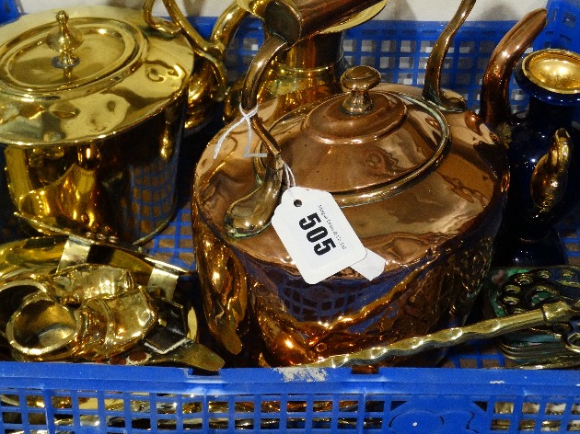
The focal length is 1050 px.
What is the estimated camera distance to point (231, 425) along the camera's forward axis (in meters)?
0.80

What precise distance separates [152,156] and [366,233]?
302mm

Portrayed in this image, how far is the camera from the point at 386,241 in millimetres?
748

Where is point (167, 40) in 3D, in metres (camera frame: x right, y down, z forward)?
(-0.12, -0.17, 1.01)

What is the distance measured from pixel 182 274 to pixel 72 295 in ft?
0.35

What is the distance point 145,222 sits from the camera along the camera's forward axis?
41.1 inches

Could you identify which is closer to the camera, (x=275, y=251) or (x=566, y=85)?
(x=275, y=251)

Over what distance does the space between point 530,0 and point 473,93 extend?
0.12 m

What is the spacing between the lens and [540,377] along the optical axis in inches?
30.0

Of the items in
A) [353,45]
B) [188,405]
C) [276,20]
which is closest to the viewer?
[276,20]

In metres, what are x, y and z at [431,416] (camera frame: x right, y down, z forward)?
(0.10, 0.15, 0.78)

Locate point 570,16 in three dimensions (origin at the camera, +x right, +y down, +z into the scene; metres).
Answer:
(0.29, -0.21, 1.09)

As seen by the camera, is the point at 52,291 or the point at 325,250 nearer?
the point at 325,250

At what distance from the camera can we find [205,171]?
822mm

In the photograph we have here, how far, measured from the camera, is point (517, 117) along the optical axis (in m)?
0.96

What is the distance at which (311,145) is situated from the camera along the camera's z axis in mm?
786

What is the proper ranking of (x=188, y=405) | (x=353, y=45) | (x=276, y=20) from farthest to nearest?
(x=353, y=45)
(x=188, y=405)
(x=276, y=20)

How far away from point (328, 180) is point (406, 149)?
66mm

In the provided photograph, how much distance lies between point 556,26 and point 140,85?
17.7 inches

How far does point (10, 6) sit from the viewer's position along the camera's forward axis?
43.2 inches

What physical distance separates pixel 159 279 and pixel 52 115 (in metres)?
0.18

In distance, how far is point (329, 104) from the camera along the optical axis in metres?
0.81

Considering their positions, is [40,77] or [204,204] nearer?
[204,204]
